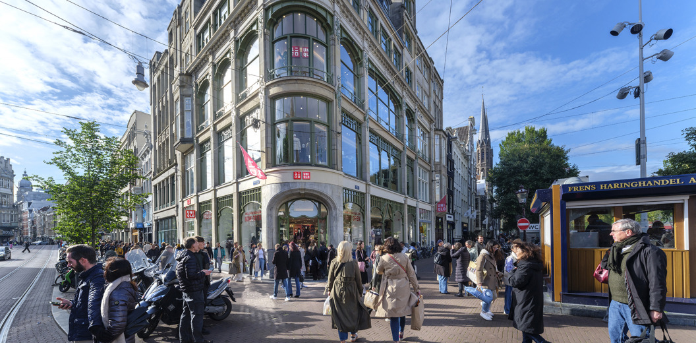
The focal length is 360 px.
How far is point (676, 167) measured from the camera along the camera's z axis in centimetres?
2136

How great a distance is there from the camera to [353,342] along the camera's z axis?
5.83 meters

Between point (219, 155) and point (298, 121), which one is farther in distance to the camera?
point (219, 155)

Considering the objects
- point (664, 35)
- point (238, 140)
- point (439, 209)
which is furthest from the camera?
point (439, 209)

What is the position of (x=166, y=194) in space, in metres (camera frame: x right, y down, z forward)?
(-16.35, 2.05, 32.50)

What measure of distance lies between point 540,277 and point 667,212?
4632 millimetres

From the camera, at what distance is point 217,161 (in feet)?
70.8

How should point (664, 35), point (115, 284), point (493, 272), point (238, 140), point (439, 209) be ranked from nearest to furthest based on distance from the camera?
point (115, 284), point (493, 272), point (664, 35), point (238, 140), point (439, 209)

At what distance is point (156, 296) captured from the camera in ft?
20.0

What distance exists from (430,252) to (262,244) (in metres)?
16.7

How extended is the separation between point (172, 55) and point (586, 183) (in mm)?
32150

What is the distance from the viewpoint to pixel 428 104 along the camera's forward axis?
1384 inches

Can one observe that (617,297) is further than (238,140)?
No

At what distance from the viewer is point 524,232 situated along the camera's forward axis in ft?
70.1

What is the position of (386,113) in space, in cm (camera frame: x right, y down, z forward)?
(265, -401, 2480)

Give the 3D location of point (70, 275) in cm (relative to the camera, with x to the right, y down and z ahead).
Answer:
(-727, 272, 948)

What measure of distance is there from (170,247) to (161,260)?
2234 mm

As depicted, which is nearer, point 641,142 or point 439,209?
point 641,142

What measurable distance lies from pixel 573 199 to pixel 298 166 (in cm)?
1100

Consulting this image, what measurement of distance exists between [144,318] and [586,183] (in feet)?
26.7

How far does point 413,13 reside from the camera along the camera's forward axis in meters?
32.5

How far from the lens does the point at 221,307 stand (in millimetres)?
7254

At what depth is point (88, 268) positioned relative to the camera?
11.4 feet
